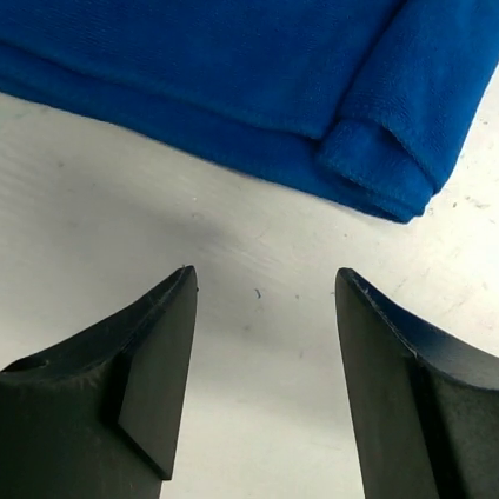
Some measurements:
left/right distance from the fingertips to the blue towel at (321,64) 2.2 cm right
In gripper-forward terms, how far away is the blue towel at (321,64) from the tips? 8.1 cm
